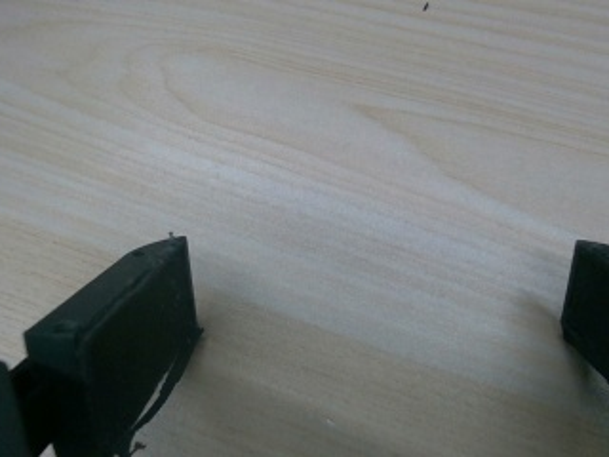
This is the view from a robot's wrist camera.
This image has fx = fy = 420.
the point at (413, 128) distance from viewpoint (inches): 5
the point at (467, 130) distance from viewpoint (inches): 5
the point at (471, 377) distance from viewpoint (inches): 4
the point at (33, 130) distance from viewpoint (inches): 5
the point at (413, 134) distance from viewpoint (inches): 5
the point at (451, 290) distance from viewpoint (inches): 4
